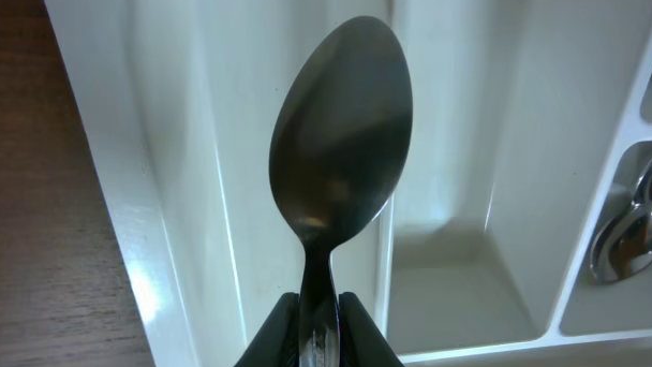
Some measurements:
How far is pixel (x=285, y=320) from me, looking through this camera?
7.5 centimeters

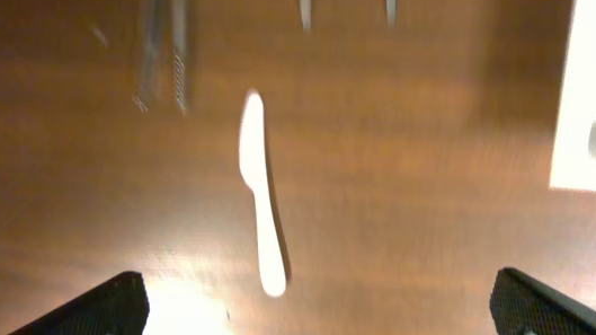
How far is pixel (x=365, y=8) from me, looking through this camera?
28.2 centimeters

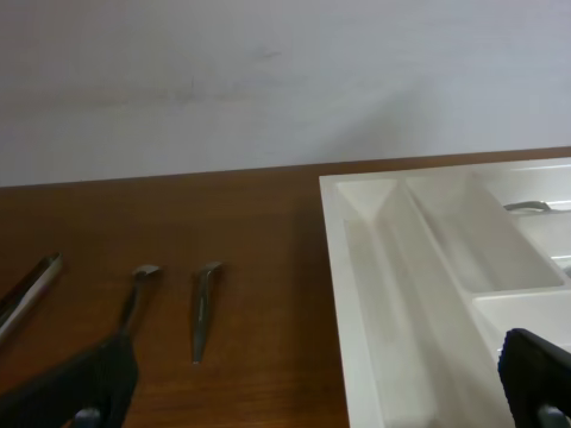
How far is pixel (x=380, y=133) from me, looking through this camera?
59.2 centimeters

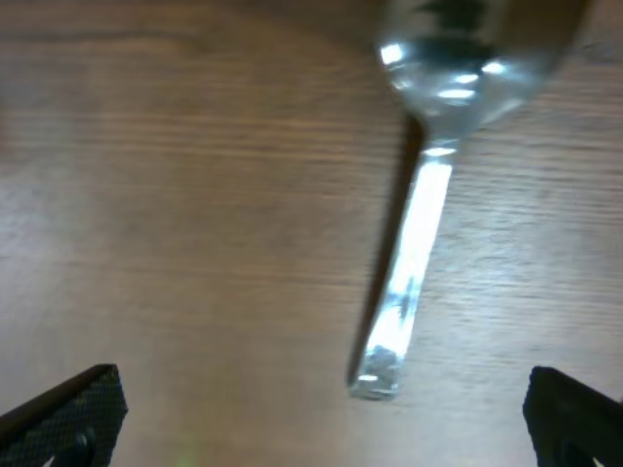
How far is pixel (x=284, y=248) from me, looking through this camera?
13.8 centimeters

